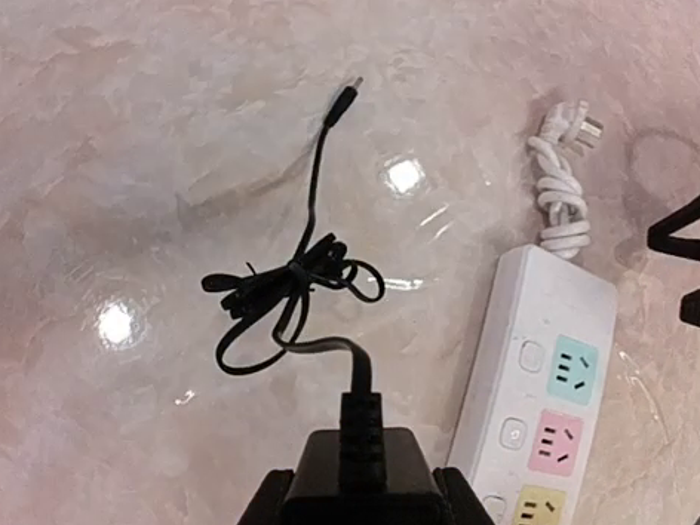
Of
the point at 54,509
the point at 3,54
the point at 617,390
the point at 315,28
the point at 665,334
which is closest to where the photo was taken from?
the point at 54,509

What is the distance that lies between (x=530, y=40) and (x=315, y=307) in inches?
10.16

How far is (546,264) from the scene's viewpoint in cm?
27.7

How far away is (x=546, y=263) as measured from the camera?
27.7 centimetres

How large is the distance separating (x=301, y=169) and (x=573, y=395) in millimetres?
194

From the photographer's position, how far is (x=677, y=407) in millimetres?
334

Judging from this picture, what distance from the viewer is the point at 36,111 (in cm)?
23.3

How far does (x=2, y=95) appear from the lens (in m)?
0.227

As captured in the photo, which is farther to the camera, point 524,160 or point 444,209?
point 524,160

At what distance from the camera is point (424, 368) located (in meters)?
0.275

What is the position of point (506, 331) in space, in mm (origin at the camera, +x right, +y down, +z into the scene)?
(81, 36, 264)

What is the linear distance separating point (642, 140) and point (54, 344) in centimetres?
43.2

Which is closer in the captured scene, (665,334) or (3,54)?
(3,54)

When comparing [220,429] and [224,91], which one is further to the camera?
[224,91]

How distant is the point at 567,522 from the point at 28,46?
15.72 inches

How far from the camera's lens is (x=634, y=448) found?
313 mm

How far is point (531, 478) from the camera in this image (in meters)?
0.250

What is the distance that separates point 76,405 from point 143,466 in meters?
0.042

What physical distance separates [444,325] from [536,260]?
2.44 inches

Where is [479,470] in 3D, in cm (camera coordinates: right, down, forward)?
(6.4, 10.4, 24.1)

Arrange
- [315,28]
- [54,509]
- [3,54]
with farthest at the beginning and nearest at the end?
1. [315,28]
2. [3,54]
3. [54,509]

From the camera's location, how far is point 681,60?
1.410 feet

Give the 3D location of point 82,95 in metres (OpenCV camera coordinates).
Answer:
(-0.142, -0.086, 0.242)
